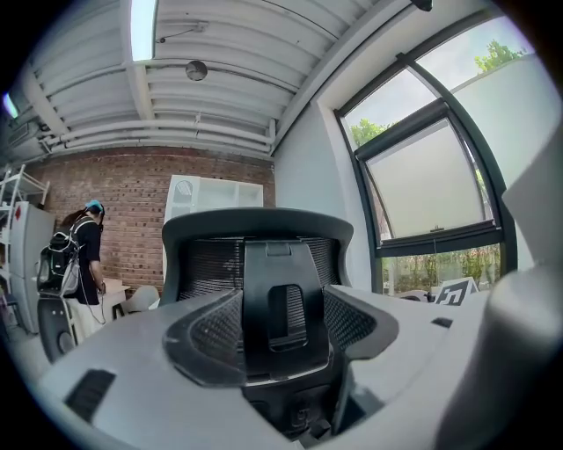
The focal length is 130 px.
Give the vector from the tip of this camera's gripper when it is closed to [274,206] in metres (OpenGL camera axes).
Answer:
(-0.127, 0.313, -1.849)

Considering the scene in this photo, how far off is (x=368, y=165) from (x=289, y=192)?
90.6 cm

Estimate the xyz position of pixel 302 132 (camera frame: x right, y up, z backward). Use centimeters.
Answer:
(22.8, 108.5, -138.8)

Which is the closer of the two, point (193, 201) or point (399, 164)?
point (399, 164)

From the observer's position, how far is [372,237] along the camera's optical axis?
0.924m

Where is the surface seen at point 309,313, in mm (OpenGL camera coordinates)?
(20, -69, -89)

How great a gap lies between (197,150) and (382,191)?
2.291 m

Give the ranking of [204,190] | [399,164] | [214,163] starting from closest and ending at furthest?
[399,164] < [204,190] < [214,163]

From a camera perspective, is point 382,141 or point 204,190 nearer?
point 382,141

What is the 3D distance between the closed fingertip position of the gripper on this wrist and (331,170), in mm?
1084

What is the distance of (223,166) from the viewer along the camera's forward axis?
1.705 meters

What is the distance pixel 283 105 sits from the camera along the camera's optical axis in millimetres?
1422

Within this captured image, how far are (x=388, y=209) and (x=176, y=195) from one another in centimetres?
195.5

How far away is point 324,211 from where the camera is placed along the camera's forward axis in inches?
42.32

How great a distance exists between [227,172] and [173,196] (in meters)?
0.830

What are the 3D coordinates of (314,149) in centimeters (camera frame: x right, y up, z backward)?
(31.0, 72.5, -119.0)

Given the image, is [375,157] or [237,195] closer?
[375,157]

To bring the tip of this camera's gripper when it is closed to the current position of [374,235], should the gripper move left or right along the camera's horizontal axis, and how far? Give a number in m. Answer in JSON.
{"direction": "right", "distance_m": 0.715}

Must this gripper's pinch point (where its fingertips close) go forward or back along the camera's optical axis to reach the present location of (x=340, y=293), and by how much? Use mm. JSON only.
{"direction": "back", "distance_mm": 30}

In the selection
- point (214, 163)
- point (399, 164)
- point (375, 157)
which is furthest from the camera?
point (214, 163)

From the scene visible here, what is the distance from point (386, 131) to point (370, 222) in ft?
2.506

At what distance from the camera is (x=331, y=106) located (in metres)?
1.178

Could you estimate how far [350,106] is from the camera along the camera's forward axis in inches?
42.94

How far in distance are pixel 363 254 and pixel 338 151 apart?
2.848 feet

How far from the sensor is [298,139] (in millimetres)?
1458

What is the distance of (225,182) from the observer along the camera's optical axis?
4.545ft

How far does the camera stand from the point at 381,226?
985mm
